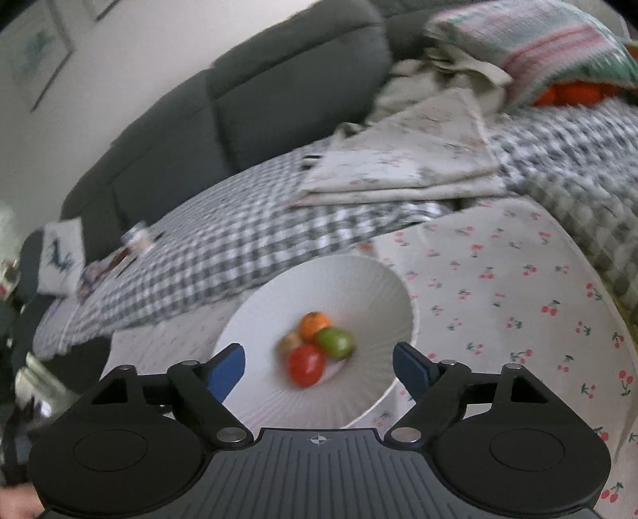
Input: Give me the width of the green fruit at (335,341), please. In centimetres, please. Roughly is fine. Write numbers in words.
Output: Four centimetres.
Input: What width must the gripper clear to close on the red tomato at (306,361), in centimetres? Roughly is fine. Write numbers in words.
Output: Four centimetres.
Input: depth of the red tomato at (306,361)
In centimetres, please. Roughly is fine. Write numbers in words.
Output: Twenty-six centimetres.
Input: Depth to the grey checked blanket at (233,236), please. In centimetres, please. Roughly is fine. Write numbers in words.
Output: Forty-seven centimetres.
